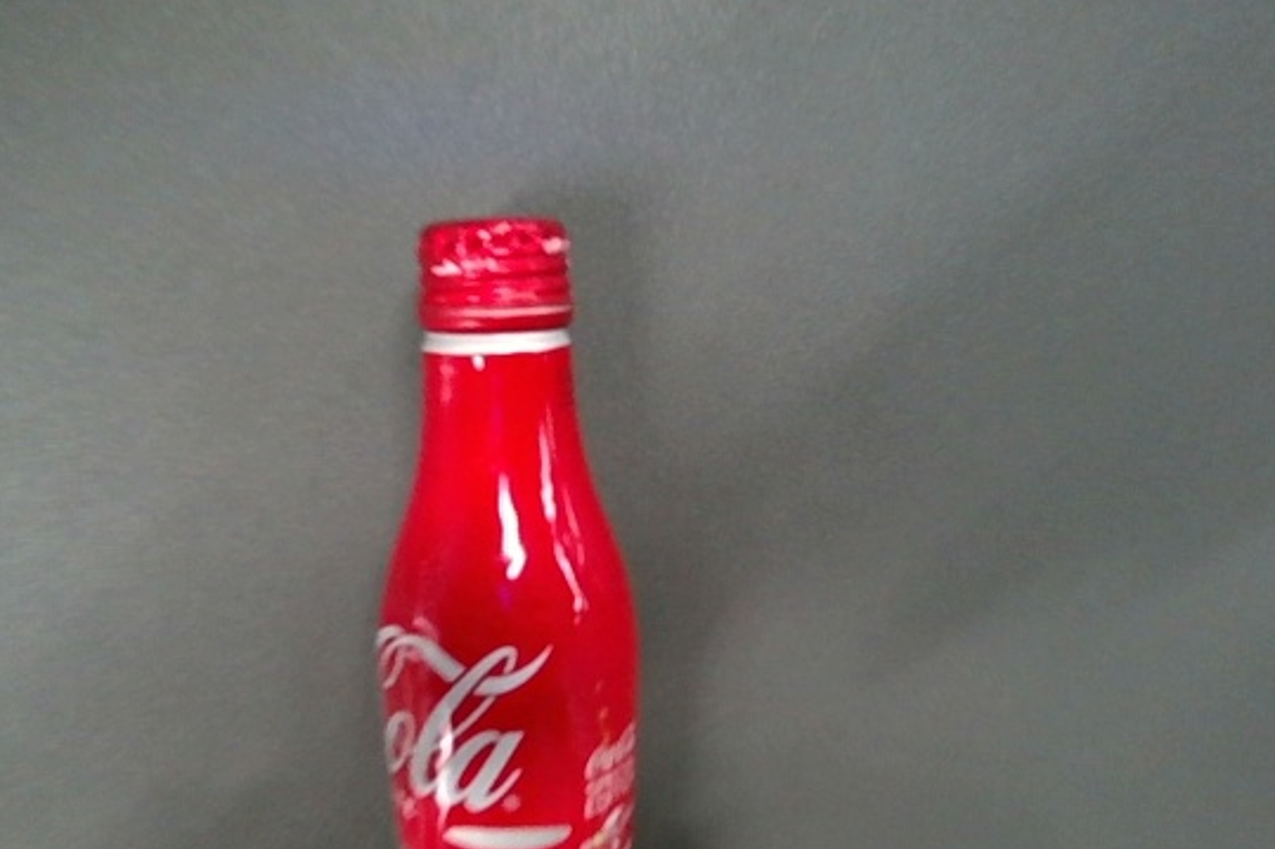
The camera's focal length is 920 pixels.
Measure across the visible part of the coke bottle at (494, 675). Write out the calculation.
Actual size ≈ 4.6 cm
Opposite edges: (382, 683), (637, 665)
Size in the image = sqrt((637 - 382)^2 + (683 - 665)^2) = 256 px
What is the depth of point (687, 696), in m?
0.213
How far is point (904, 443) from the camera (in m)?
0.199
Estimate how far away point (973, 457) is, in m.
0.201
